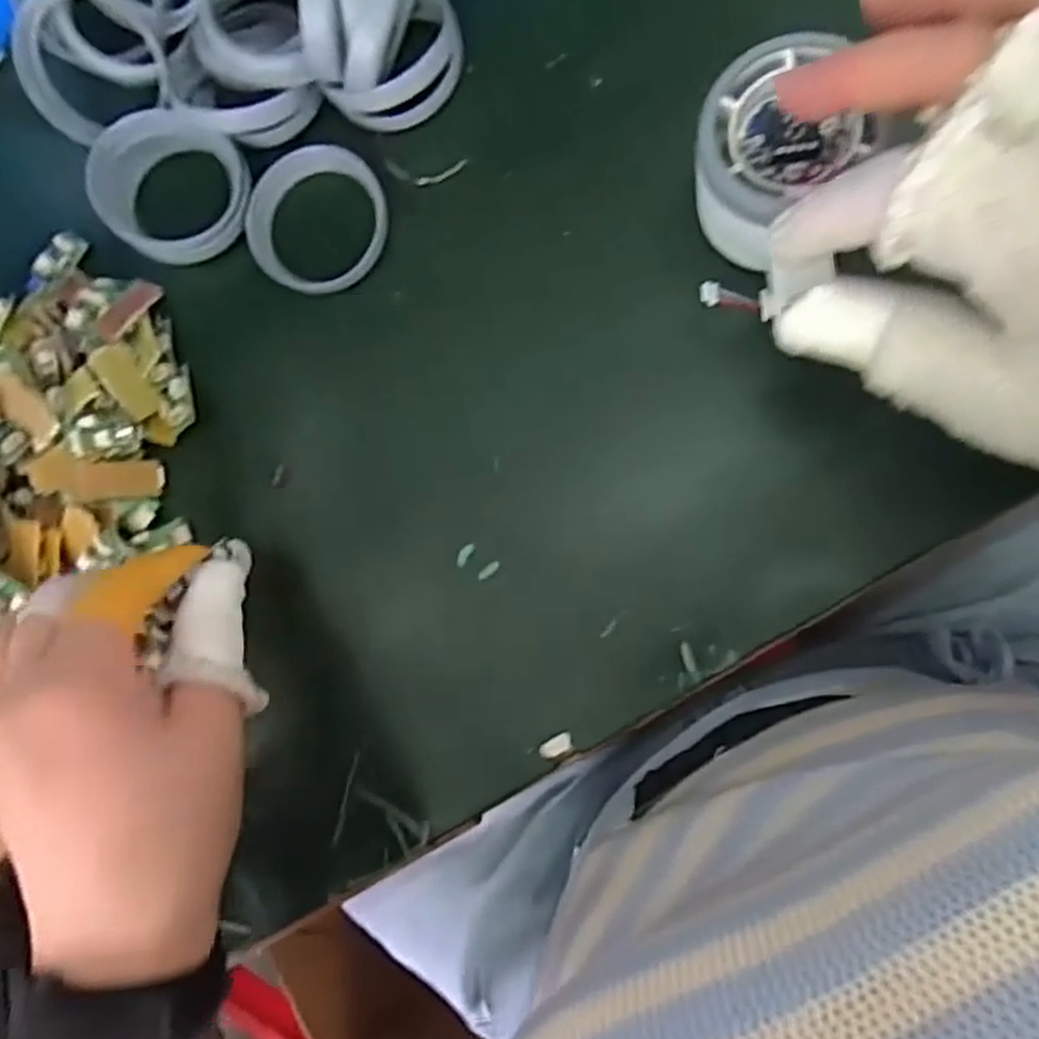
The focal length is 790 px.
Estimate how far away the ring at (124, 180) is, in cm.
32.9
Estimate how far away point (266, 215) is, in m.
0.326
